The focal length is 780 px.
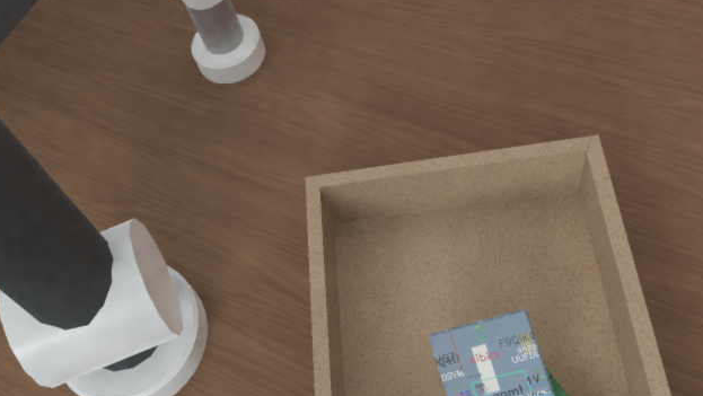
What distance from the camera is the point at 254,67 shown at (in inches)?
34.59

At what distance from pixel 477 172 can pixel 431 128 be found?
121mm

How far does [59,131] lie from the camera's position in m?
0.893

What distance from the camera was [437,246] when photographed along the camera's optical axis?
741 millimetres

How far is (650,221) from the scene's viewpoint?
72.4cm

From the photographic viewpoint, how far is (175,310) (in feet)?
2.226

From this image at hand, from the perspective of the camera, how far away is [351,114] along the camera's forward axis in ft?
2.744

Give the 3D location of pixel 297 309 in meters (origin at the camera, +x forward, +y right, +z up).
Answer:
(0.734, -0.051, -0.106)

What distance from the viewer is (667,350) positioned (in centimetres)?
66.5

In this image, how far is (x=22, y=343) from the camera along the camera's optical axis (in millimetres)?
603

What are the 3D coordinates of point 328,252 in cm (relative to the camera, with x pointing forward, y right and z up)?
(70.9, -2.1, -4.9)

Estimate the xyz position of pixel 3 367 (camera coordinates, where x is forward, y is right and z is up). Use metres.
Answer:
(0.752, -0.347, -0.169)

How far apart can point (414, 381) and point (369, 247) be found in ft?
0.452

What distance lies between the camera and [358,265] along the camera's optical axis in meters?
0.744
